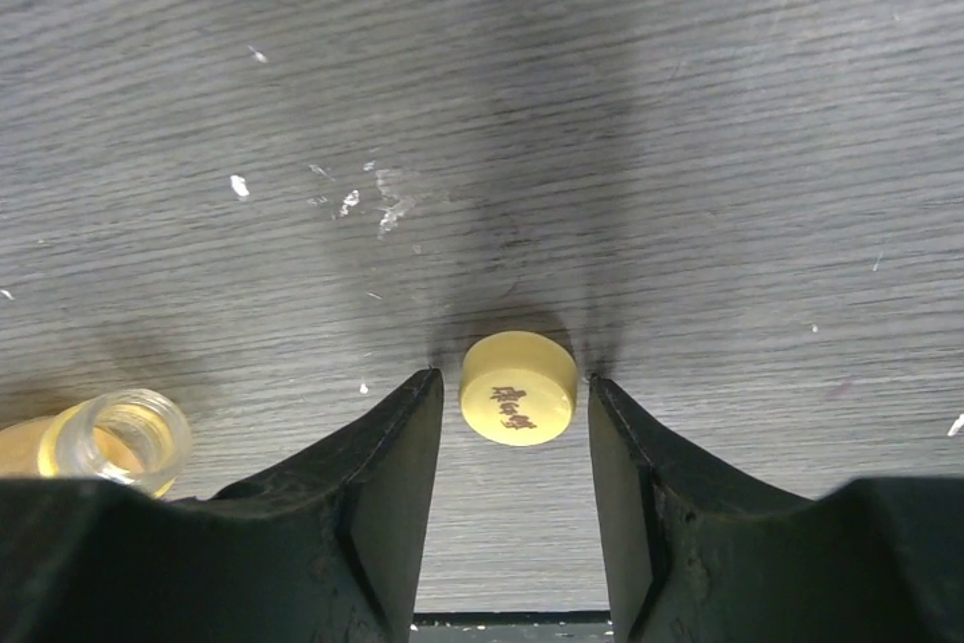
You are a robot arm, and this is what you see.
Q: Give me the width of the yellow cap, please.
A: 1.1 inches.
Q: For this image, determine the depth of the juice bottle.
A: 5.6 inches.
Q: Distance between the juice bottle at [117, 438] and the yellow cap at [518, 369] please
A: 4.0 inches.
